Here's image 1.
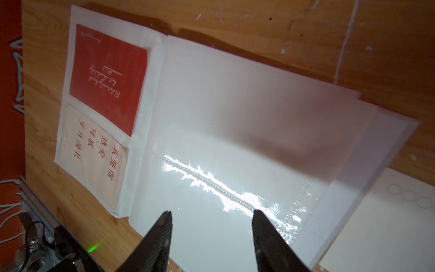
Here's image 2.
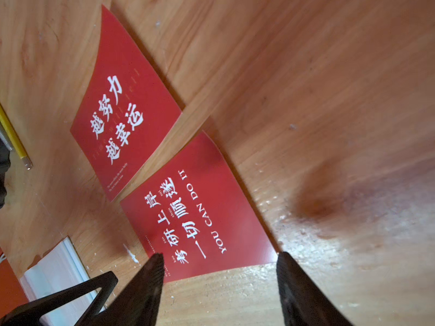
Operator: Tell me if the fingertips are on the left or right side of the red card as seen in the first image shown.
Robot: right
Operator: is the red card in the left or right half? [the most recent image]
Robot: left
